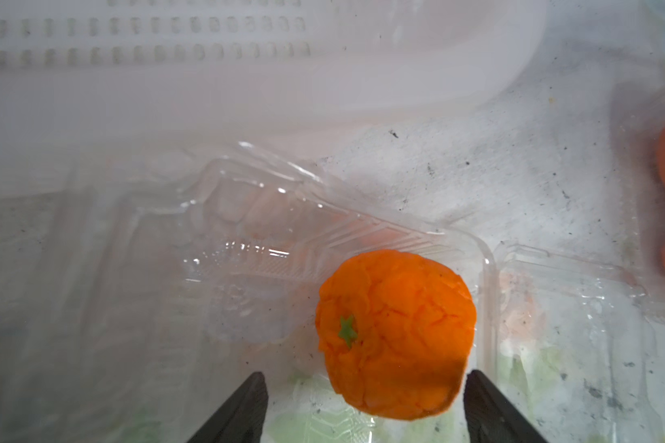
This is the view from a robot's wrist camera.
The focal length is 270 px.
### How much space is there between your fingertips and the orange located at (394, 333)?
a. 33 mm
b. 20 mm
b. 20 mm

